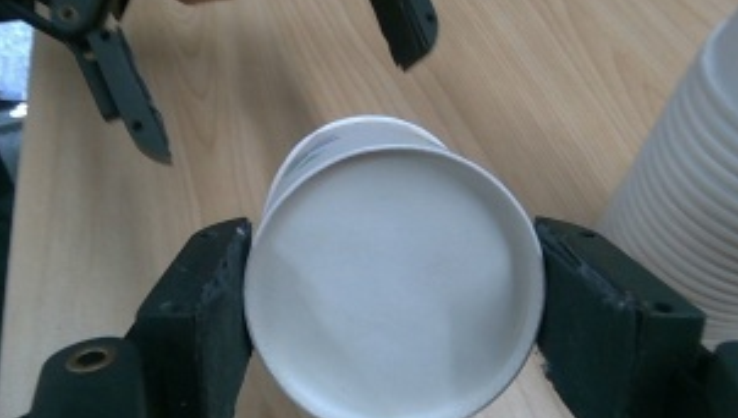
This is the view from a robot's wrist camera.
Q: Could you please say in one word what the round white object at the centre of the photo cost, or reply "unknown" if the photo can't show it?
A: Unknown
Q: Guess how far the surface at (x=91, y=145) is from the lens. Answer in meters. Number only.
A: 0.277
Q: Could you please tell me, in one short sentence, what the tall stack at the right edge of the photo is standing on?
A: The stack is standing on a wooden surface.
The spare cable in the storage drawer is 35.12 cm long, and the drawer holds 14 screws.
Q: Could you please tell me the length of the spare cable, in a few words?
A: 35.12 cm
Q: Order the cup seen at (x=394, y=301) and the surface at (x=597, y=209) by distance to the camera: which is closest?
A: cup seen at (x=394, y=301)
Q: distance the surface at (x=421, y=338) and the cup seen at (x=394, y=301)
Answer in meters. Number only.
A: 0.008
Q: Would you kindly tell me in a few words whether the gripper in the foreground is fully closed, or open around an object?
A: Open, around an object.
